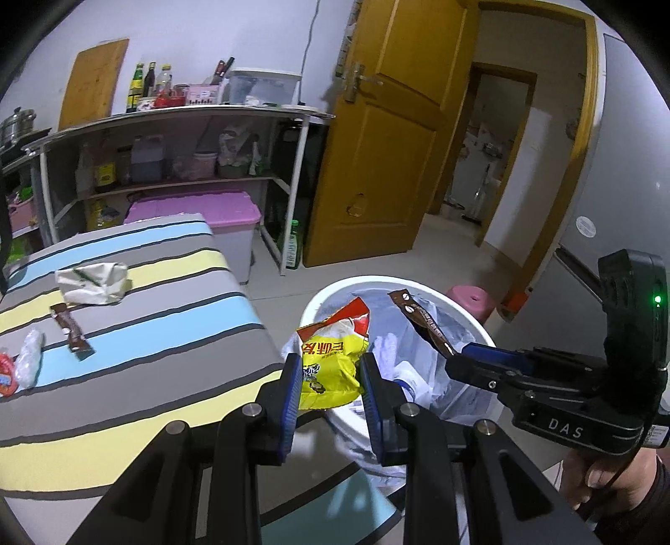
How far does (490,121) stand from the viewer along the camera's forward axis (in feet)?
7.632

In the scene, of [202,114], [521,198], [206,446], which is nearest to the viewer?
[206,446]

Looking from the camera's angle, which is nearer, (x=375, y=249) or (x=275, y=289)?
(x=275, y=289)

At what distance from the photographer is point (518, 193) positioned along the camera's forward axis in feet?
5.827

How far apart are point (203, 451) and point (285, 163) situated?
1263 mm

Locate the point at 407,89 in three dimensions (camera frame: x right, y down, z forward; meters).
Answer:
(0.348, -0.940, 0.877)

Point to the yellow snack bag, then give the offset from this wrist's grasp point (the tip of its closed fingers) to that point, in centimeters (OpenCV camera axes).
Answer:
(330, 360), offset (-0.1, -0.3, -1.4)

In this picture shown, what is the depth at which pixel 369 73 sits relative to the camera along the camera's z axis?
2.462 ft

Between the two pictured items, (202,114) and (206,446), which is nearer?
(206,446)

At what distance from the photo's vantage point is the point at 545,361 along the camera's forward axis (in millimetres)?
135

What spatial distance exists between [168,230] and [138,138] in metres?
0.877

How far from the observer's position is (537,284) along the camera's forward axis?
53.6 centimetres

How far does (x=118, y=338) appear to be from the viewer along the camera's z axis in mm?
180

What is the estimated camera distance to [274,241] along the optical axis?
1.273 m

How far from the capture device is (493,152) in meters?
2.649

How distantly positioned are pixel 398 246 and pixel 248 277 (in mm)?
971

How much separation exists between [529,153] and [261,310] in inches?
98.77

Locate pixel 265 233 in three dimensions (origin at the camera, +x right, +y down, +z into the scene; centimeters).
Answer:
(-36.3, -32.1, 134.6)
